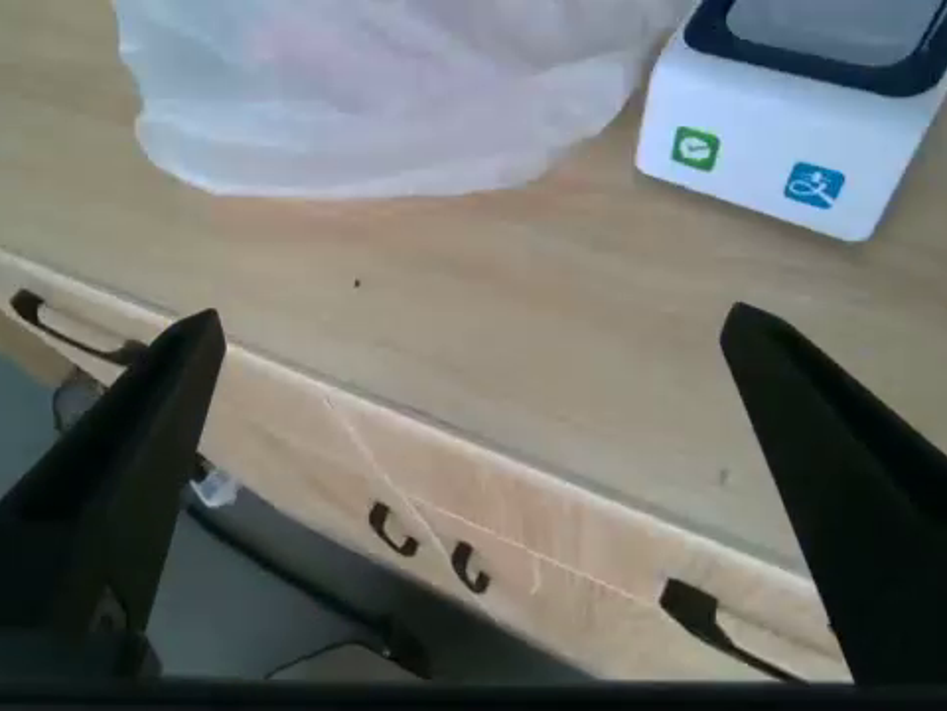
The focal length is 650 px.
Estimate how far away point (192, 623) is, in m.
1.14
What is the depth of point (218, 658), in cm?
110.2
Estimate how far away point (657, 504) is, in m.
0.22
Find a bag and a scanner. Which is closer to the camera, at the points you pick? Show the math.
Bag: at (373, 99), depth ≈ 25.9 cm
Scanner: at (807, 99), depth ≈ 22.4 cm
Depths: 22.4 < 25.9
Closer to the camera: scanner
